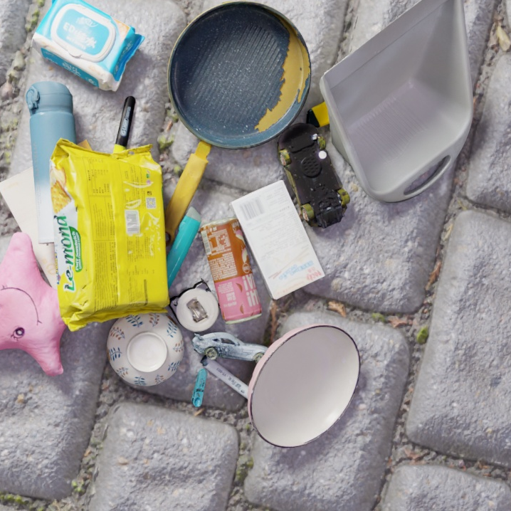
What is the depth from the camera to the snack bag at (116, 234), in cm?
87.5
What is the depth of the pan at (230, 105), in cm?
91.9
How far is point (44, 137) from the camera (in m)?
0.863
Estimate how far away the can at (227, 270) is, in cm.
93.2
